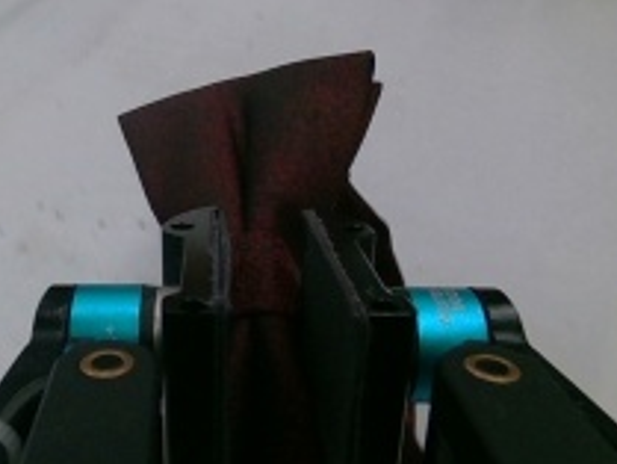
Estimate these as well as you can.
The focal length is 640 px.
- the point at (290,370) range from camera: 10.4 cm
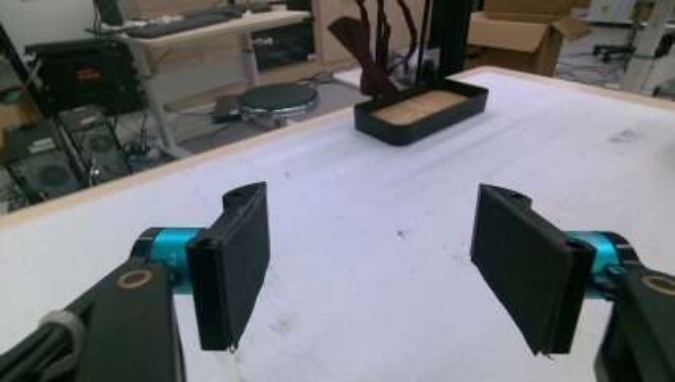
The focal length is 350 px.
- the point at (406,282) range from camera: 25.9 cm
